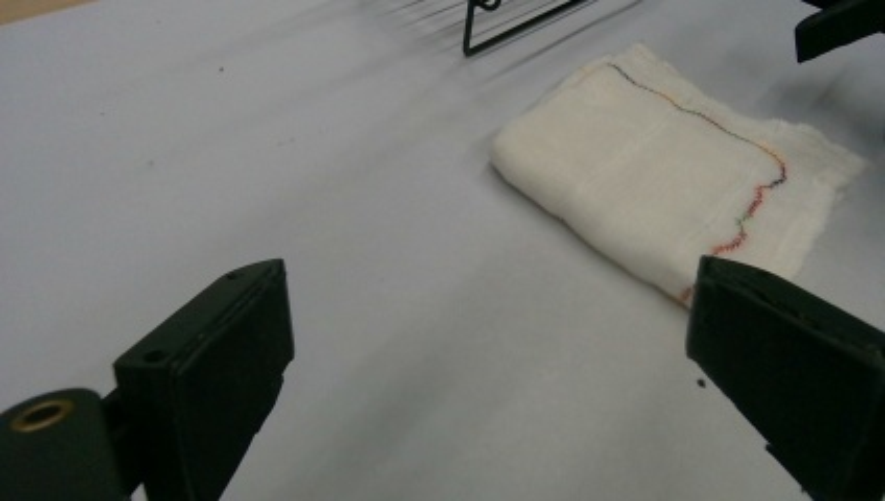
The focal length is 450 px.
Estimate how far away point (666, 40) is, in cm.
32.3
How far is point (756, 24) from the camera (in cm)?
35.2
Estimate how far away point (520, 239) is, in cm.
20.4
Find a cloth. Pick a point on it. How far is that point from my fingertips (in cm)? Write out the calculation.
Where the fingertips would meet: at (481, 280), depth ≈ 11.4 cm
Cloth: at (681, 182), depth ≈ 21.0 cm
Ahead = object depth - fingertip depth = 21.0 - 11.4 = 9.6 cm
Right of the fingertips ≈ 10.1 cm
Down from the fingertips ≈ -3.9 cm
Distance = sqrt(ahead^2 + right^2 + down^2) = sqrt(9.6^2 + 10.1^2 + (-3.9)^2) = 14.5 cm
